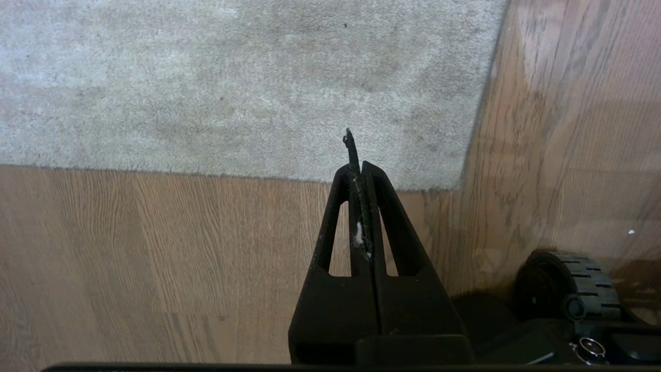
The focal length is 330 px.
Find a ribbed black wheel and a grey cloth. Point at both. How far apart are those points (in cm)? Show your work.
Ribbed black wheel: at (559, 274), depth ≈ 45.6 cm
Grey cloth: at (205, 87), depth ≈ 42.9 cm
Difference across the image ≈ 53.8 cm
Depth difference = 45.6 - 42.9 = 2.7 cm
Straight-line distance = √(difference across the image² + depth difference²) = √(53.8² + 2.7²) = 53.9 cm
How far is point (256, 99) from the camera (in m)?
0.434
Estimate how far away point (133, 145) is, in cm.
46.8
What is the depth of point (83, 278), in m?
0.599
